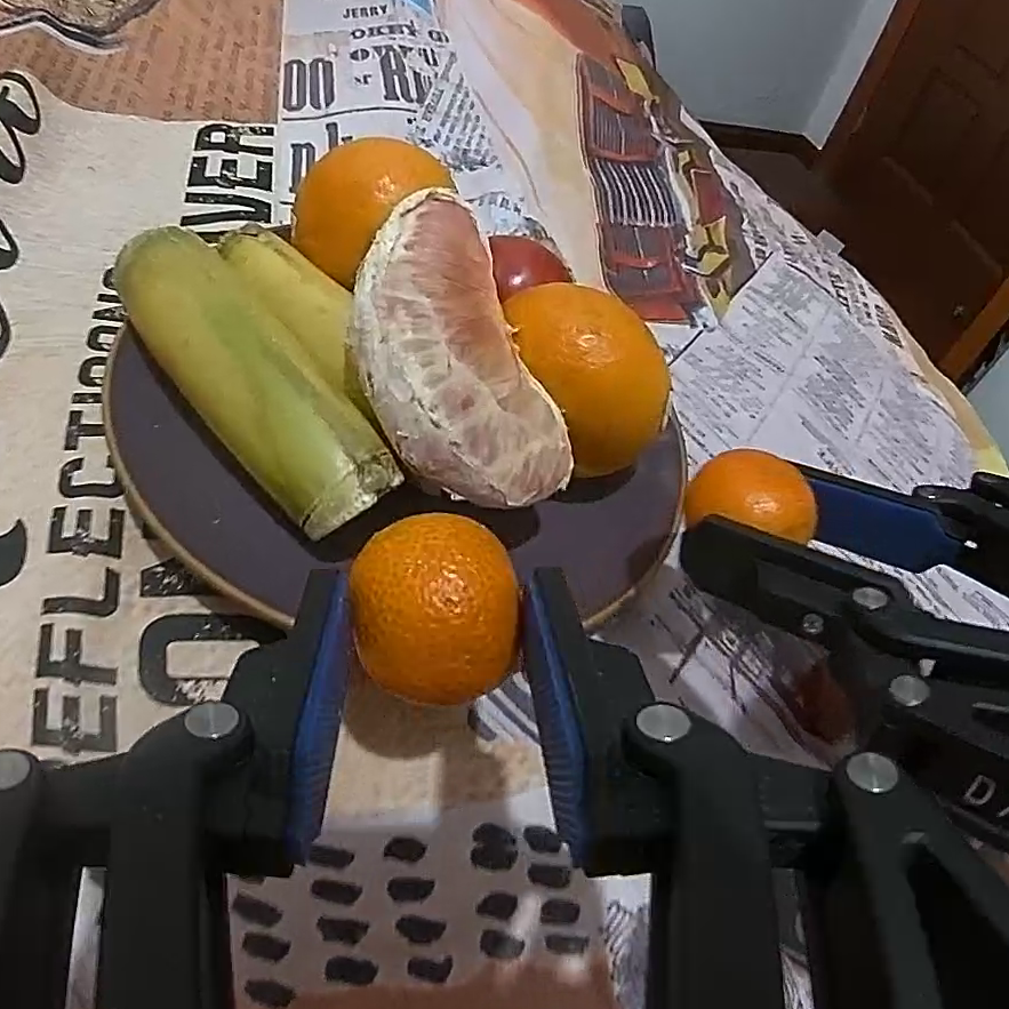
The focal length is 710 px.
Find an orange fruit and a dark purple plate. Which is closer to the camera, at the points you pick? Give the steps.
Orange fruit: at (430, 583), depth ≈ 11.5 cm
Dark purple plate: at (608, 531), depth ≈ 21.7 cm
Depths: 11.5 < 21.7
Closer: orange fruit
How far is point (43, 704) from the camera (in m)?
0.149
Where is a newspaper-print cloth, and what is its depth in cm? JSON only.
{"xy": [87, 93], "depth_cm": 32.1}
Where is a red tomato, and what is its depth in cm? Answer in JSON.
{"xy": [519, 263], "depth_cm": 24.5}
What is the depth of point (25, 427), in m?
0.199
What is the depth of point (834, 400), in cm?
30.1
